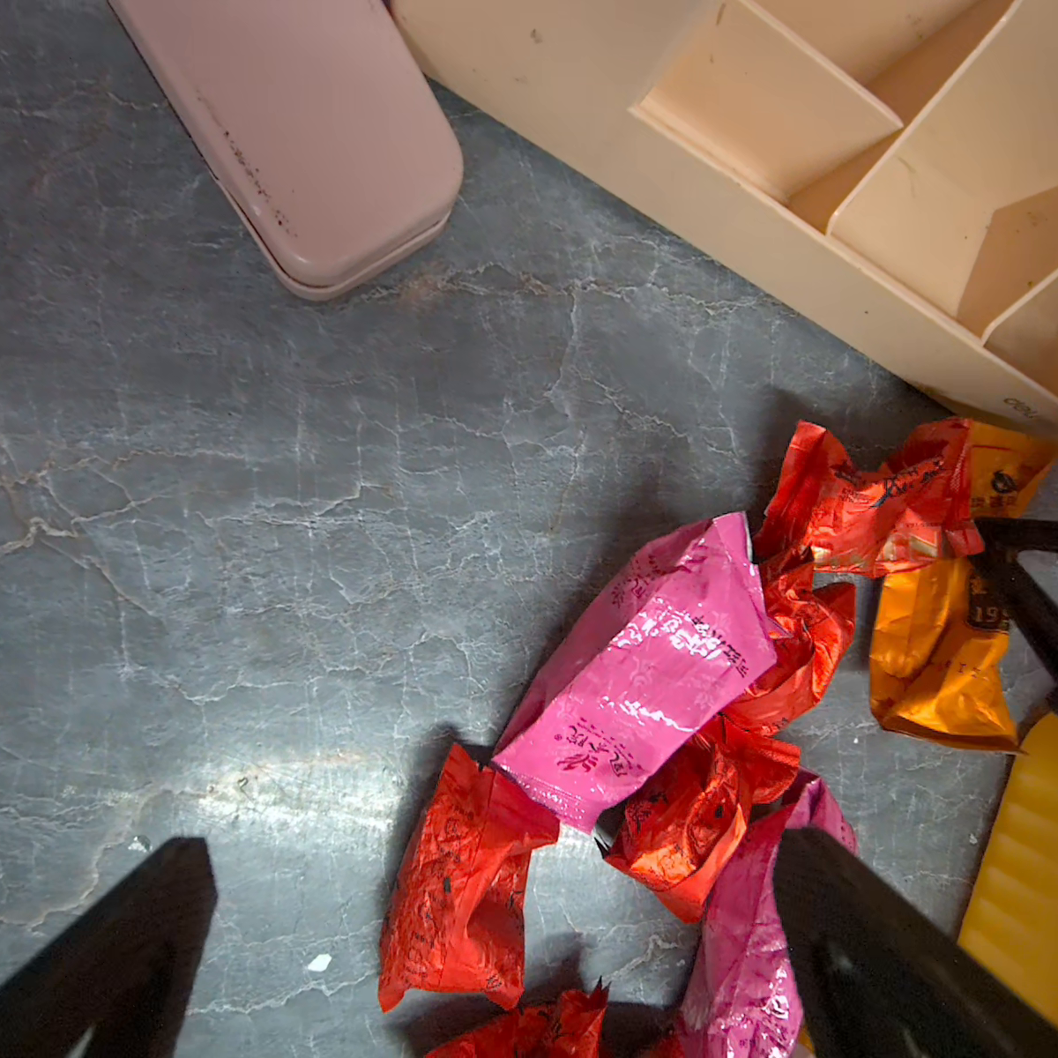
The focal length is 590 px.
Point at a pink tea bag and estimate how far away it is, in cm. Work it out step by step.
Pixel: (663, 651)
Edges: (517, 781), (753, 564)
Apparent size = sqrt((753 - 517)^2 + (781 - 564)^2) = 321 px
Actual size: about 11.8 cm
Distance from the camera = focal length * actual size / apparent size = 590 * 11.8 / 321 = 21.7 cm
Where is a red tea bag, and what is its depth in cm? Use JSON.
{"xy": [451, 945], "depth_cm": 20.5}
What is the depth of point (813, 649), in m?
0.229
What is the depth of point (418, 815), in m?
0.234
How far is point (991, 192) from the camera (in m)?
0.235
